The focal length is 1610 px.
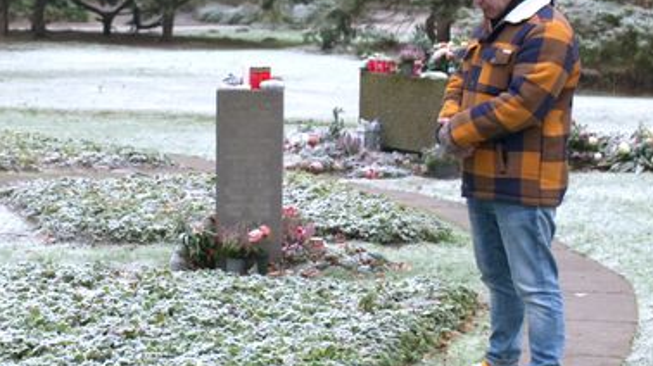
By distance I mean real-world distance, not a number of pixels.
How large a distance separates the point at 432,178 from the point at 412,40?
143 cm

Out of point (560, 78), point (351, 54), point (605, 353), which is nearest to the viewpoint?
point (560, 78)

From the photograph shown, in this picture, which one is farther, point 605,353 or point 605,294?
point 605,294

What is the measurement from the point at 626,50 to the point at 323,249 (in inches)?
505

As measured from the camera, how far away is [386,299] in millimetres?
7040

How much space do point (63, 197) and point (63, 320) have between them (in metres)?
3.97

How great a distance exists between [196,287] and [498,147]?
7.18 feet

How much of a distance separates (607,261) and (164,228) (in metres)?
2.49

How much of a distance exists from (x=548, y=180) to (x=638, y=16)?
15781 millimetres

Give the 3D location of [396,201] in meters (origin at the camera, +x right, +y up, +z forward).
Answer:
(0.46, -0.12, 10.71)

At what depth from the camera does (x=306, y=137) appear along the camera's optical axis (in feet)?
44.2

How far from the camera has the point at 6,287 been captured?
7.20m

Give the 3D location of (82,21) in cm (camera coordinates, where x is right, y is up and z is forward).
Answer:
(-603, 399, 3943)

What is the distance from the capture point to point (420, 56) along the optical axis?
1262cm

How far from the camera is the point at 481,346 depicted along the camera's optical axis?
21.6ft

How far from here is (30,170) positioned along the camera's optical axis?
12.4m

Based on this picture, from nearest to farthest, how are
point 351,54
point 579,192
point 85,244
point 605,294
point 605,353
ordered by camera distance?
1. point 605,353
2. point 605,294
3. point 85,244
4. point 579,192
5. point 351,54

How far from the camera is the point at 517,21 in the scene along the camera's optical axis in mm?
5368

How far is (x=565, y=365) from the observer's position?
243 inches

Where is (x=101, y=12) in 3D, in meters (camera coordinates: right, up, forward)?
(-4.81, 3.63, 34.11)

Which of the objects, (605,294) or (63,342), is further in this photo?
(605,294)

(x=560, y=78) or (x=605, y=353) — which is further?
(x=605, y=353)

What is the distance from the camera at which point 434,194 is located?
448 inches
